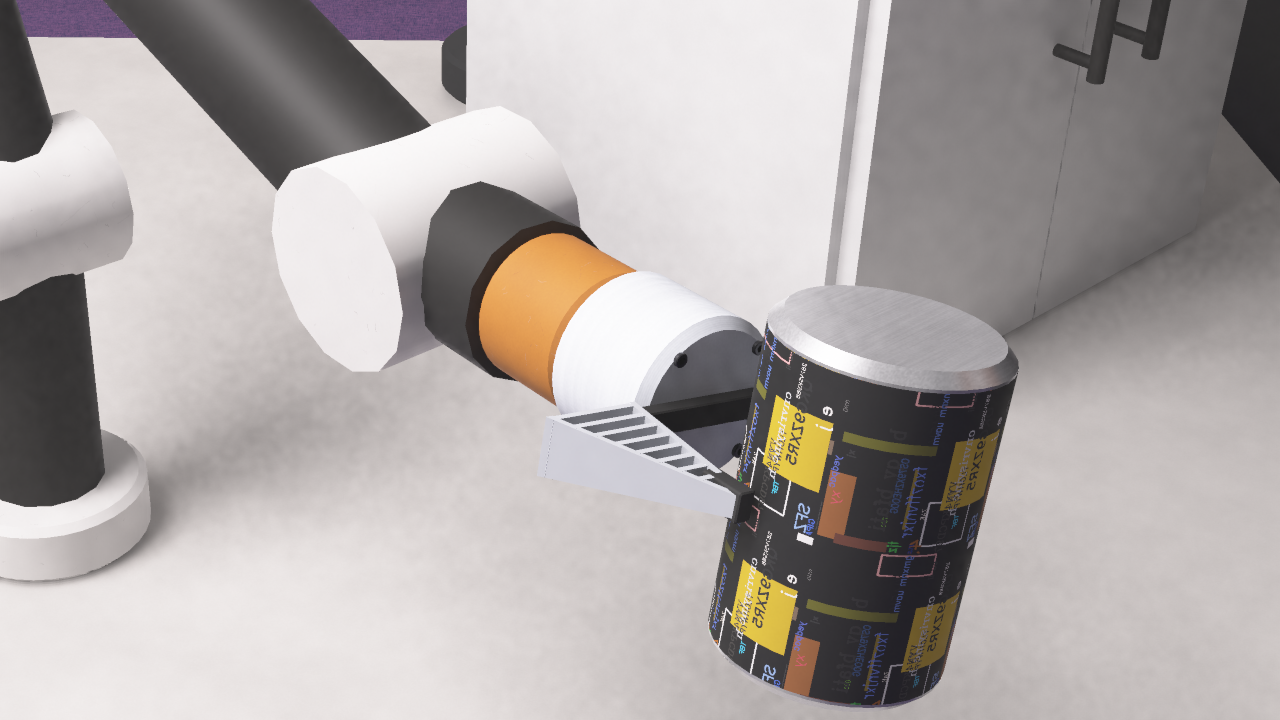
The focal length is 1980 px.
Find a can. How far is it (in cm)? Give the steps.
Pixel: (860, 495)
Endpoints: (805, 704), (905, 293)
Apparent span = sqrt((905 - 805)^2 + (704 - 293)^2) = 423 px
Physical span: about 12.6 cm
Distance = focal length * physical span / apparent span = 1980 * 12.6 / 423 = 59.0 cm
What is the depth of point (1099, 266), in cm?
136.4
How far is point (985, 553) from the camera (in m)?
1.105
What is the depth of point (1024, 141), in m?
1.219
